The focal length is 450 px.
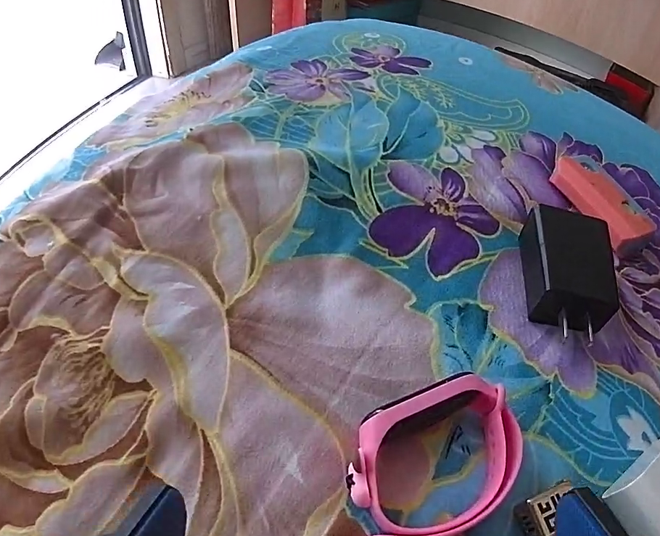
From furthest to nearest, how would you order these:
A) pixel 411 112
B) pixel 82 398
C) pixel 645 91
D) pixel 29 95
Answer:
pixel 29 95
pixel 645 91
pixel 411 112
pixel 82 398

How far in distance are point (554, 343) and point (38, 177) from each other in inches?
12.33

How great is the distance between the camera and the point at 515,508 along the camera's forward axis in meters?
0.128

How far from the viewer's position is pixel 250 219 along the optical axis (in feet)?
0.684

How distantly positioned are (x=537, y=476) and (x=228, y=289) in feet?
0.473

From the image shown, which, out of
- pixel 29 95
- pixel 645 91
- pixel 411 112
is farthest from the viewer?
pixel 29 95

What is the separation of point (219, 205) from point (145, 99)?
15.8 cm

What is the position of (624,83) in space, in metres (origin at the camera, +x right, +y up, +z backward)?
(0.861, 0.620, -1.065)

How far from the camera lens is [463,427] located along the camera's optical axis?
150 millimetres

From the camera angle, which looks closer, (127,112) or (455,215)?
(455,215)

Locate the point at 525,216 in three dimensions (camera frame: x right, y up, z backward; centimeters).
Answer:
(10.3, 3.1, -22.2)

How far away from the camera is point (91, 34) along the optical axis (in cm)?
134.9

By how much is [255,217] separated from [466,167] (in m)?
0.122

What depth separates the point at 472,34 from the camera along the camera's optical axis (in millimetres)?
1427

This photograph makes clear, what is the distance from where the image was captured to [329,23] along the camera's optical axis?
1.366 feet

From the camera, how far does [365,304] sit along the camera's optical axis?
0.186 metres

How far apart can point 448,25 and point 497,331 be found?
5.366 feet

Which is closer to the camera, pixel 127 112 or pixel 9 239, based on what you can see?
pixel 9 239

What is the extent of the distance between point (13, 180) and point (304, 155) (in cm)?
131.1

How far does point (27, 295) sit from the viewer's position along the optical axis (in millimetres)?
177

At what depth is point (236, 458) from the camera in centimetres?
14.2

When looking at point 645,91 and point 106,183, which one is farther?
point 645,91

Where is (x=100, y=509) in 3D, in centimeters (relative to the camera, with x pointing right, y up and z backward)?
(-8.6, -8.2, -12.8)
